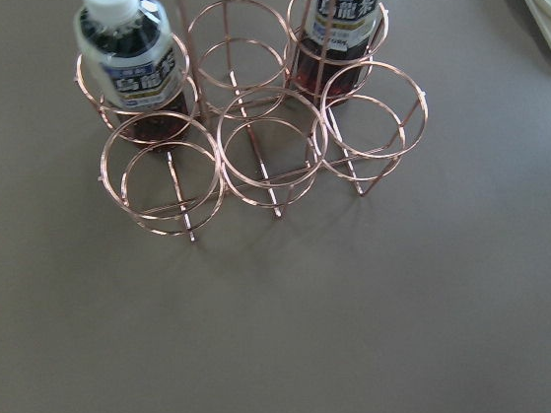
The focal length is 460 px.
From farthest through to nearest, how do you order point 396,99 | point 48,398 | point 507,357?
1. point 396,99
2. point 507,357
3. point 48,398

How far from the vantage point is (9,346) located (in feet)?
1.349

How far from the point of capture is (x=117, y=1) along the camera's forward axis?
26.5 centimetres

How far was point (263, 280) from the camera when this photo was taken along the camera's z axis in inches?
17.27

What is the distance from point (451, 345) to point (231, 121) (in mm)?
312

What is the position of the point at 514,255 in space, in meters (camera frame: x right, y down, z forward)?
(0.241, 0.050, 0.458)

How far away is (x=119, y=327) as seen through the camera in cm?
42.0

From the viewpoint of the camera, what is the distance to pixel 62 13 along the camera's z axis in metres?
0.508

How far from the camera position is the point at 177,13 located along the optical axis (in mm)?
511

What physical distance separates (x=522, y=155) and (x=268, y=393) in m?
0.362

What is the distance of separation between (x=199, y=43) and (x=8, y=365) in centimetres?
36.6

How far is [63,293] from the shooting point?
0.426 m

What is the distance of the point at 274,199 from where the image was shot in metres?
0.460

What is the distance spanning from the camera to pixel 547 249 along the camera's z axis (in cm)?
46.1

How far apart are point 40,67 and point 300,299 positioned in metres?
0.362

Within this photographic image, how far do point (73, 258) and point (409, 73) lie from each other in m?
0.401

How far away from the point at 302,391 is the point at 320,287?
96 millimetres

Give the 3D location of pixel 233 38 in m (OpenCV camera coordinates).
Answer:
(-0.047, -0.185, 0.509)

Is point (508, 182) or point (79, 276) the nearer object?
point (79, 276)

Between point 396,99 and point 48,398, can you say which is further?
point 396,99

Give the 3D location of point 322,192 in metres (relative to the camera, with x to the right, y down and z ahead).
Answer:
(0.048, -0.014, 0.467)

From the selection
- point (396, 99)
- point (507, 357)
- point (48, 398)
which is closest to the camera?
point (48, 398)

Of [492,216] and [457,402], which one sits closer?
[457,402]
